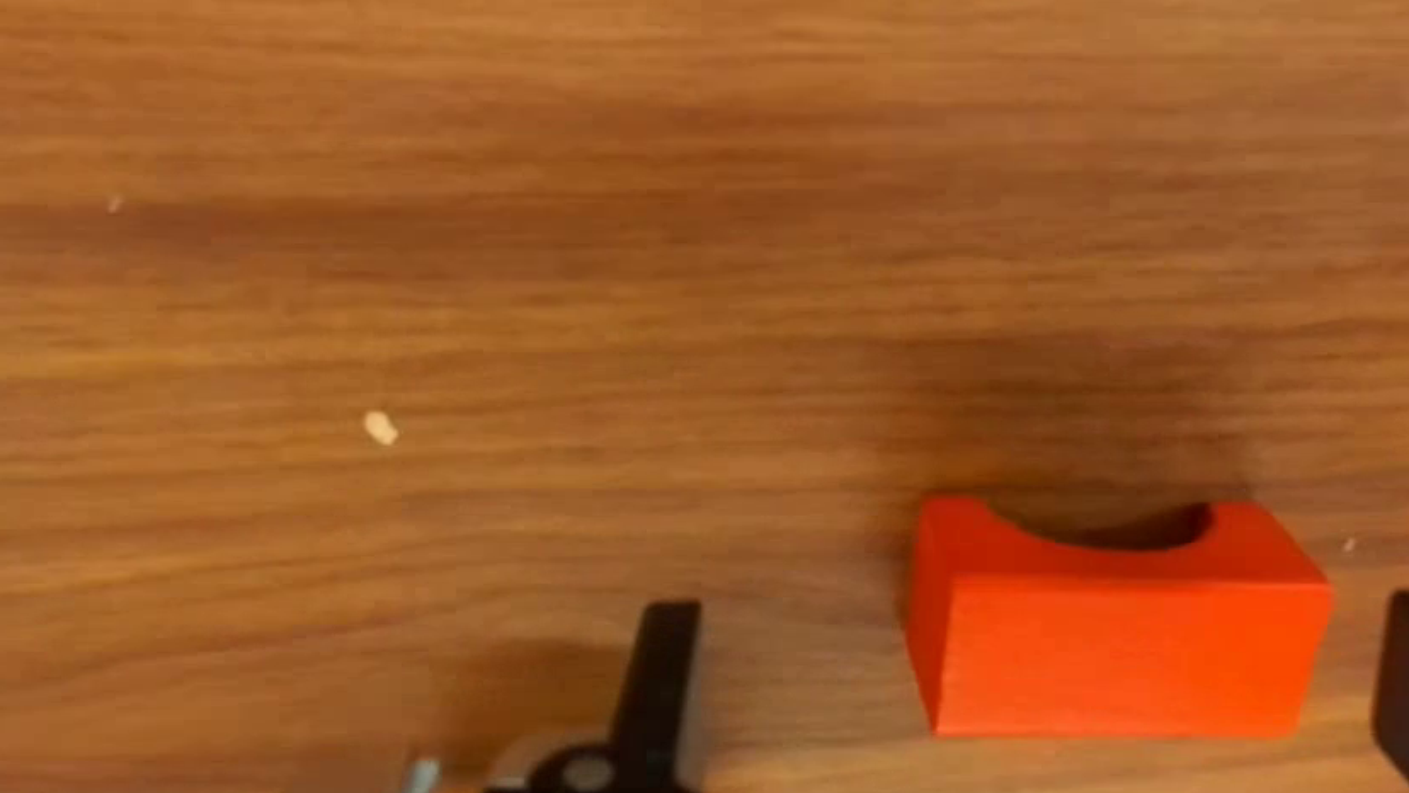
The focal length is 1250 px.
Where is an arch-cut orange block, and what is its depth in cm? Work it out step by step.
Pixel: (1132, 657)
Edges: (904, 616), (1329, 616)
Size in the image = 1329 - 904 = 425 px
Real size: about 6.4 cm
Depth = focal length * real size / size in the image = 1250 * 6.4 / 425 = 18.8 cm
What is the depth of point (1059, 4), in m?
0.175
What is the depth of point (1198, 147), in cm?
18.6
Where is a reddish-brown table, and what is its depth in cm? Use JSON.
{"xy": [261, 145], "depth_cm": 17.5}
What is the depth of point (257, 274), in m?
0.182
